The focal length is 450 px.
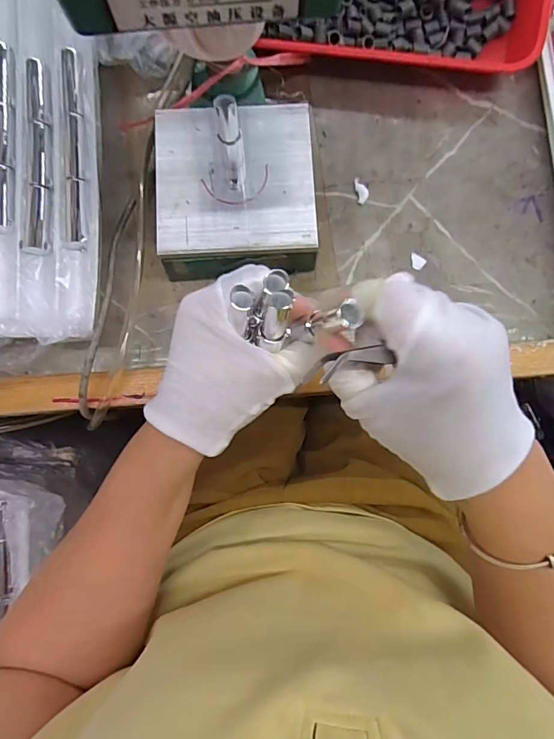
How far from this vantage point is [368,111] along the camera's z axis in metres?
0.405

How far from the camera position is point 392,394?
0.208 metres

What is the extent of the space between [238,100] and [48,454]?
1.519 ft

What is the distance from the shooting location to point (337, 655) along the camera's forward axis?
0.222m

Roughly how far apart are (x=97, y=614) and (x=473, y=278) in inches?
14.92

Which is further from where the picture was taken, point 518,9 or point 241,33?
point 518,9

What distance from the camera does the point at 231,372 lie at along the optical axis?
0.246 meters

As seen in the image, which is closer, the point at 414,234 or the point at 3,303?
the point at 3,303

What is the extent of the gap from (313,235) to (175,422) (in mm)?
176

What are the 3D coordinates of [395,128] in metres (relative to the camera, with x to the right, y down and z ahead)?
(0.107, -0.217, 0.402)

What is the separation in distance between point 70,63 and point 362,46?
240 mm

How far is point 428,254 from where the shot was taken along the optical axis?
15.16 inches

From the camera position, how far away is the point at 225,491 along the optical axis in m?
0.405

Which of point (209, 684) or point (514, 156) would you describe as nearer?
point (209, 684)

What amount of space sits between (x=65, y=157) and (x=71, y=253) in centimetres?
7.3

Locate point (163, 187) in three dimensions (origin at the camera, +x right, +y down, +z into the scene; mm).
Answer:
(-86, -138, 339)

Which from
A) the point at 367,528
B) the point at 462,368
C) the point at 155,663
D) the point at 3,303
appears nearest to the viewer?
the point at 462,368

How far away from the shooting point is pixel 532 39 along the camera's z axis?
380mm

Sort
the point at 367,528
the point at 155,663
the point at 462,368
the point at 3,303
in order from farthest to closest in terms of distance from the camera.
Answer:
the point at 367,528
the point at 3,303
the point at 155,663
the point at 462,368

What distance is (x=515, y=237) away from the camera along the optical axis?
0.390 m

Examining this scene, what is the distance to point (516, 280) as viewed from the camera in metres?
0.386

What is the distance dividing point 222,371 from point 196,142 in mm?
203

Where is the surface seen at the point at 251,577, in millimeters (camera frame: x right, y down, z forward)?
(-18, 143, 306)
